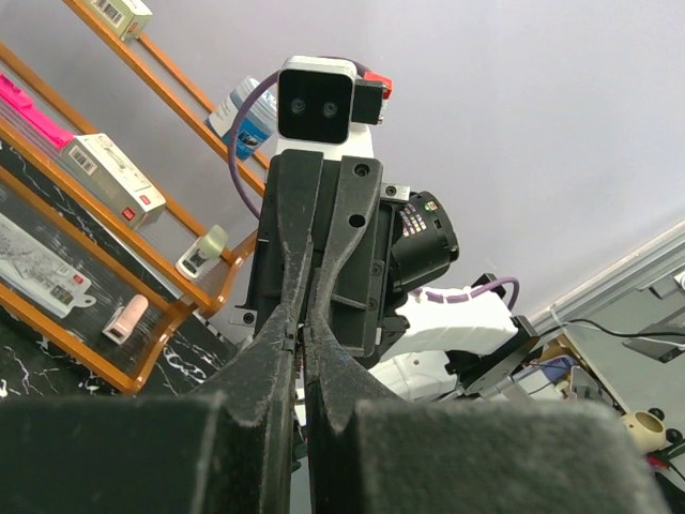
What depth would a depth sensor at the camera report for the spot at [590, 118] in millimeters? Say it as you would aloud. Six hundred ninety-five millimetres.
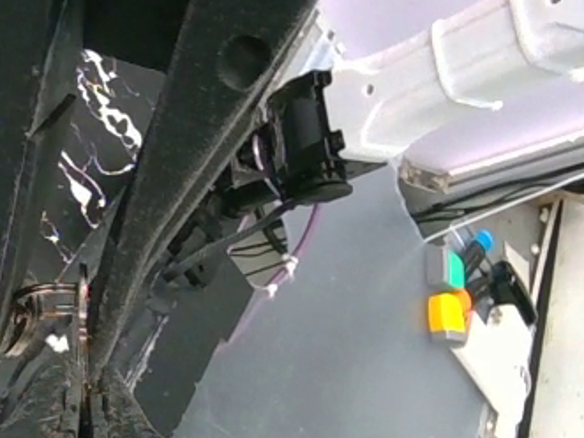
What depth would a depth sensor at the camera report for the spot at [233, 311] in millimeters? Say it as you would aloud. Six hundred forty millimetres.
